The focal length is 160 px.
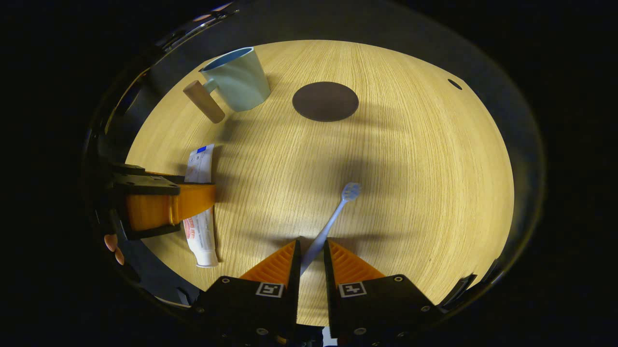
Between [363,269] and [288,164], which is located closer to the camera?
[363,269]

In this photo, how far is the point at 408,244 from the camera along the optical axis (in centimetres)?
12.4

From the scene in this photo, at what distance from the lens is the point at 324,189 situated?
0.15m

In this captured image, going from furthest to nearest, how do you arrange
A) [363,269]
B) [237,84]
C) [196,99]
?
[237,84]
[196,99]
[363,269]

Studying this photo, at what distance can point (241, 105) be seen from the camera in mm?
171

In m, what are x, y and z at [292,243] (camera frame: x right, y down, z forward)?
(-0.016, 0.068, 0.129)

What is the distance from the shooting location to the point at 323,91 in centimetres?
18.3

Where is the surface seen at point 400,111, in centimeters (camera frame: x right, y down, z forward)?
(12.4, -10.4, 16.7)

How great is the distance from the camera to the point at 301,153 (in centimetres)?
15.9

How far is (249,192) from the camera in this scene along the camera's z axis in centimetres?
15.2

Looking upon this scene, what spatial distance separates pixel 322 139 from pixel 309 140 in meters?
0.01

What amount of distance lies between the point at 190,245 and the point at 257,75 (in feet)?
0.81

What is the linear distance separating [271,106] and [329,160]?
0.12m

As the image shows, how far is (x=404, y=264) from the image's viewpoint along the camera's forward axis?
11.8 cm

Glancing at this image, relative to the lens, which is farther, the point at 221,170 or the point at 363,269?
the point at 221,170

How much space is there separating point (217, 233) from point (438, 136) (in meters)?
0.32

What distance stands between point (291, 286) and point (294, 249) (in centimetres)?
4.9

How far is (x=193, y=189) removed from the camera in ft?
0.38

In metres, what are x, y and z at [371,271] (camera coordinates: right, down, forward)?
(0.042, 0.072, 0.080)

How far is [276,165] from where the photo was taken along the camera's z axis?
15.7cm

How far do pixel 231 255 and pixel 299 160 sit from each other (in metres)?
0.14

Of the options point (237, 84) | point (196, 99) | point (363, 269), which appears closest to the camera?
point (363, 269)
